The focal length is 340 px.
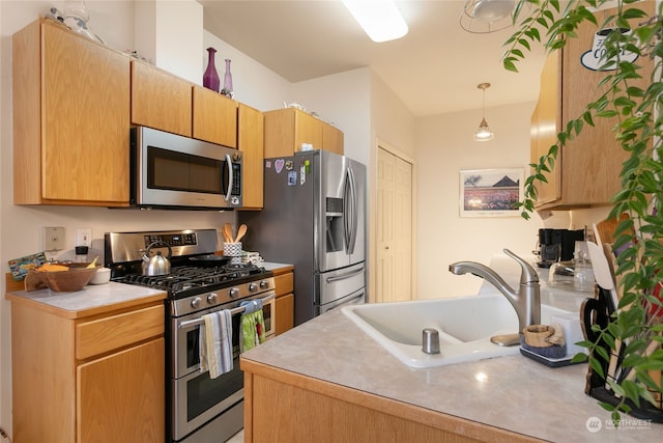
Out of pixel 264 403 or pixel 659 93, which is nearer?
pixel 659 93

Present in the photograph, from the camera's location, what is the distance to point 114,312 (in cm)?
146

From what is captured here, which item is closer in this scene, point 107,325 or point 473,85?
point 107,325

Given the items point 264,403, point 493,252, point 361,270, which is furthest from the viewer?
point 493,252

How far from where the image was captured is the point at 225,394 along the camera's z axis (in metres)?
1.93

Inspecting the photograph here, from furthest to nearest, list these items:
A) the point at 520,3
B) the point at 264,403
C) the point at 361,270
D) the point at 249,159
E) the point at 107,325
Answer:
the point at 361,270 > the point at 249,159 > the point at 107,325 > the point at 264,403 > the point at 520,3

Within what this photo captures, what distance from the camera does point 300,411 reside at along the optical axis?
0.76 metres

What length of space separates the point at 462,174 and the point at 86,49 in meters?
4.22

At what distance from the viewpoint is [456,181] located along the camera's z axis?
4680 millimetres

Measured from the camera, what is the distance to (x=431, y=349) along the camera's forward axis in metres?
0.83

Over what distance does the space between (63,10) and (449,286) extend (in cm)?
470

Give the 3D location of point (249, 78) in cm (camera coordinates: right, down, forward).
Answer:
(-76, -132, 315)

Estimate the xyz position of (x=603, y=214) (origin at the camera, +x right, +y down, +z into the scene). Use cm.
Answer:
(158, -4, 198)

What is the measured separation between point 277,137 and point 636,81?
2.18 metres

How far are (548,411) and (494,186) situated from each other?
4318 mm

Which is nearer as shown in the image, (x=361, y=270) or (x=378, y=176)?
(x=361, y=270)

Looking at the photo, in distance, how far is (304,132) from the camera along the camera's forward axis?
9.17ft

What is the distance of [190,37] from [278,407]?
2.41m

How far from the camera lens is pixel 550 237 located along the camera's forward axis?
2.59 metres

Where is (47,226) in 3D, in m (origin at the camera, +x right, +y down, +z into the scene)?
(-1.46, 0.03, 1.75)

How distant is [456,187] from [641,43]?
4.51 metres

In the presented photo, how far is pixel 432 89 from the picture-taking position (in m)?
3.91

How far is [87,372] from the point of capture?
137 cm
